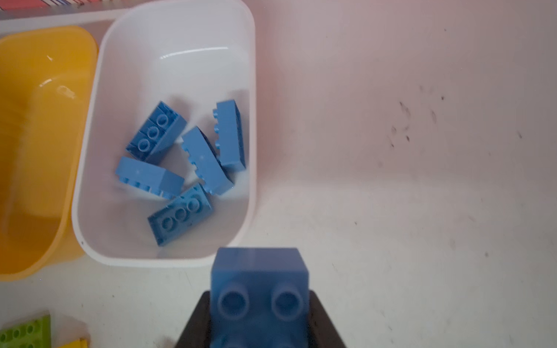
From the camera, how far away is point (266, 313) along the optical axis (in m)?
0.077

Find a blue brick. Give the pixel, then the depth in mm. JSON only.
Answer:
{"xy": [260, 335], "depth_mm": 77}

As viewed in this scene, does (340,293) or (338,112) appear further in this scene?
(338,112)

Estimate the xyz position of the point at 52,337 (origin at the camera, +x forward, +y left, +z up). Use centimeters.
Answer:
(24.1, 23.6, -16.0)

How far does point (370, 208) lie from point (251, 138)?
0.134 meters

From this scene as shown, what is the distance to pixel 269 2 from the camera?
1.027 ft

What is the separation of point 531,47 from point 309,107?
0.750 feet

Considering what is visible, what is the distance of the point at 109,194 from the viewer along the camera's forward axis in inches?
9.15

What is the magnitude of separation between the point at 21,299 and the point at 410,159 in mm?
438

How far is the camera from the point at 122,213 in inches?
9.55

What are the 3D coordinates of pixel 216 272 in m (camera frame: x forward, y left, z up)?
(0.075, 0.019, -0.028)

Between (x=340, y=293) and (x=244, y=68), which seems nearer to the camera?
(x=340, y=293)

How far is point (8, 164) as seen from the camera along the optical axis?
27.2 cm

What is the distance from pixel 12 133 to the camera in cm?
27.7

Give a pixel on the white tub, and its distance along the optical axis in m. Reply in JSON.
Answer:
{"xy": [177, 40], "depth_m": 0.279}

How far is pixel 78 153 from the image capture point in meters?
0.209

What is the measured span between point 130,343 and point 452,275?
0.998ft

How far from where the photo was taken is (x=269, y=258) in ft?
0.282

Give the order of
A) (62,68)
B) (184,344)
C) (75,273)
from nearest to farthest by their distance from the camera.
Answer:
(184,344), (75,273), (62,68)
